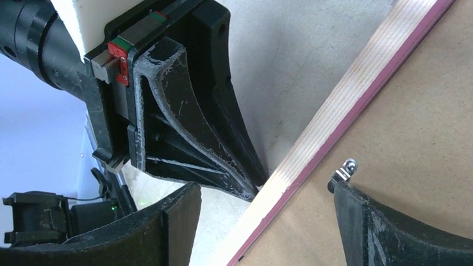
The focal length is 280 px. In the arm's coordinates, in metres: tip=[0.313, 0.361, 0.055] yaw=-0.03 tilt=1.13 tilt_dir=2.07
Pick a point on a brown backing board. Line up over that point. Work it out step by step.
Brown backing board: pixel (439, 141)
Where the gripper would land: (300, 183)
Offset right in the image ≈ 0.071 m
Offset up in the image ≈ 0.023 m
Image right, in the arm's axes = (cos(yaw), sin(yaw)) = (cos(-0.03), sin(-0.03)) = (1.000, -0.030)
Image up, in the arm's axes = (-sin(yaw), cos(yaw)) = (0.030, 1.000)
Move = offset right × image right + offset up × image up = 0.071 × (1.000, -0.030) + 0.023 × (0.030, 1.000) = (0.072, 0.021) m
New position = tip + move = (0.313, 0.361) + (0.072, 0.021) = (0.385, 0.382) m
Distance to move = √(0.072² + 0.021²) = 0.075 m
Lined up before moving (within 0.02 m)? 0.075 ≥ 0.02, so no
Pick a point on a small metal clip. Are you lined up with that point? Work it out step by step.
Small metal clip: pixel (343, 173)
Where the gripper would land: (300, 183)
Offset right in the image ≈ 0.025 m
Offset up in the image ≈ 0.007 m
Image right, in the arm's axes = (cos(yaw), sin(yaw)) = (cos(-0.03), sin(-0.03)) = (1.000, -0.030)
Image up, in the arm's axes = (-sin(yaw), cos(yaw)) = (0.030, 1.000)
Move = offset right × image right + offset up × image up = 0.025 × (1.000, -0.030) + 0.007 × (0.030, 1.000) = (0.025, 0.006) m
New position = tip + move = (0.313, 0.361) + (0.025, 0.006) = (0.338, 0.367) m
Distance to move = √(0.025² + 0.006²) = 0.026 m
Lined up (within 0.02 m)? 0.026 ≥ 0.02, so no
